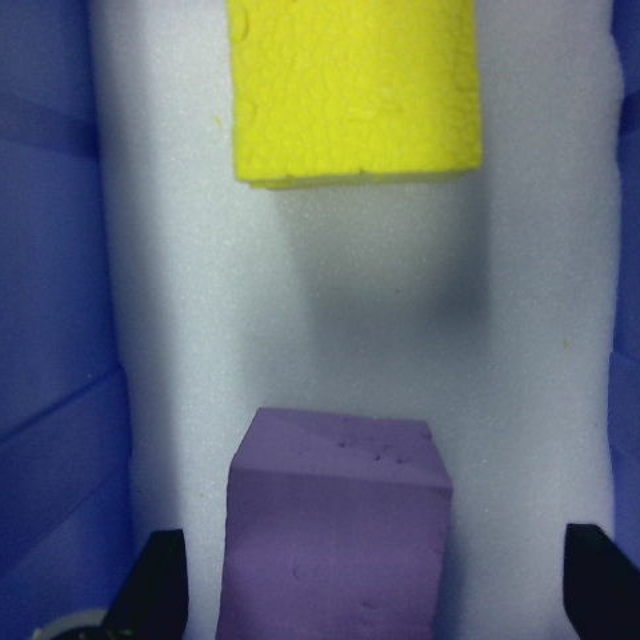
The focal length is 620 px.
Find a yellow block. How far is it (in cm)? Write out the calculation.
Position in the image: (359, 90)
Opposite edges: (234, 94), (477, 84)
Size in pixels = √((477 − 234)² + (94 − 84)²) = 243 px
Actual size ≈ 5.6 cm
Distance from the camera = focal length × actual size / size in pixels = 620 × 5.6 / 243 = 14.3 cm
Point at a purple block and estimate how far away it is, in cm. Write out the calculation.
Position in the image: (338, 499)
Opposite edges: (226, 522), (446, 538)
Size in pixels = √((446 − 226)² + (538 − 522)²) = 221 px
Actual size ≈ 5.7 cm
Distance from the camera = focal length × actual size / size in pixels = 620 × 5.7 / 221 = 16.0 cm
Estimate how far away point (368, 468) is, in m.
0.17
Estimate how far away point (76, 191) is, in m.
0.19
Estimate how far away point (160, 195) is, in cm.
20.7
